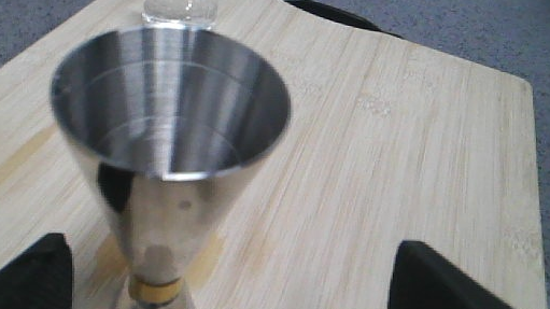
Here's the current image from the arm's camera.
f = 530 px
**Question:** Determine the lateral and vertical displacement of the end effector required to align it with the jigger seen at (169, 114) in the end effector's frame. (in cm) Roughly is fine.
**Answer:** Correction is 2 cm left and 3 cm up.

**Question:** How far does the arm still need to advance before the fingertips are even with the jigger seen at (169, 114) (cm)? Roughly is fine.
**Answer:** Around 2 cm to go.

